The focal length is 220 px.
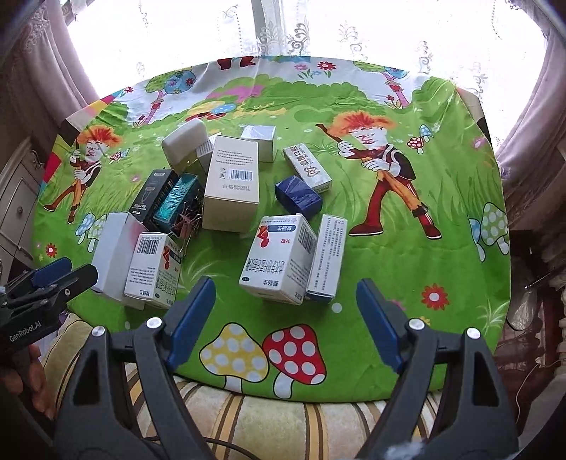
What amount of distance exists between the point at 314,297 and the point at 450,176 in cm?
24.8

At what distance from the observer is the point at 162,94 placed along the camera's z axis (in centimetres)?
45.8

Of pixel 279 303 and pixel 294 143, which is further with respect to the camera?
pixel 294 143

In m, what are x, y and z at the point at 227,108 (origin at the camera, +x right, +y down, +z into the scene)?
(-0.123, -0.231, 0.399)

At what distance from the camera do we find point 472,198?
8.40 inches

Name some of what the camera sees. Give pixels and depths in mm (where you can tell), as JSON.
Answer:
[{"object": "navy box", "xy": [299, 196], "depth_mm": 223}, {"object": "striped cushion", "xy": [248, 418]}, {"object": "slim white box", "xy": [327, 258], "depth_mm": 174}, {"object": "white medicine box", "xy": [279, 258], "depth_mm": 164}]

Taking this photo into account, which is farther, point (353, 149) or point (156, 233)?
point (353, 149)

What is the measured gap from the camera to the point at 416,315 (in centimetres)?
16.9

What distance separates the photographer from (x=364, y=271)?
7.86 inches

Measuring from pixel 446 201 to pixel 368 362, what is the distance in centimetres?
21.8

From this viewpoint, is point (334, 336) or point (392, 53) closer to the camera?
point (334, 336)

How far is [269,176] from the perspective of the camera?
10.87 inches

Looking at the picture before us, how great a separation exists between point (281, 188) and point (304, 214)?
1.46 inches

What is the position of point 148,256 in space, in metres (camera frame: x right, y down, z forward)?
(-0.134, 0.035, 0.178)

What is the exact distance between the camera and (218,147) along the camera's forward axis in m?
0.218

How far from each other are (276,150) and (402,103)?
29.4cm

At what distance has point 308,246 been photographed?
0.187 m

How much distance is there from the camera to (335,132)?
32.6 centimetres
